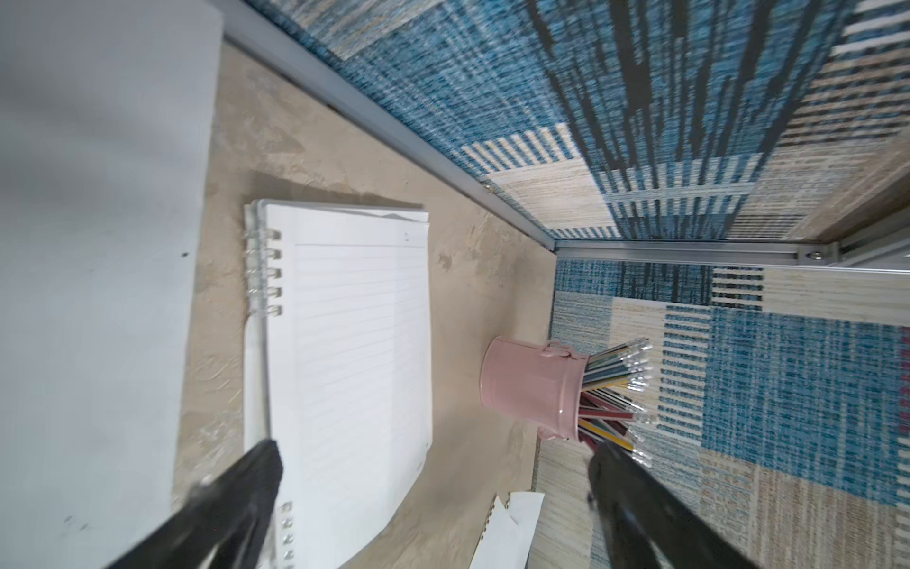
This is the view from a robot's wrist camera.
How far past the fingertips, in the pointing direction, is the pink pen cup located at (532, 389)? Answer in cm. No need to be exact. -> About 20 centimetres along the axis.
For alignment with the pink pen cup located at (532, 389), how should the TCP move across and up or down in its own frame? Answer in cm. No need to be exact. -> Move the gripper 10 centimetres to the right and 18 centimetres down.
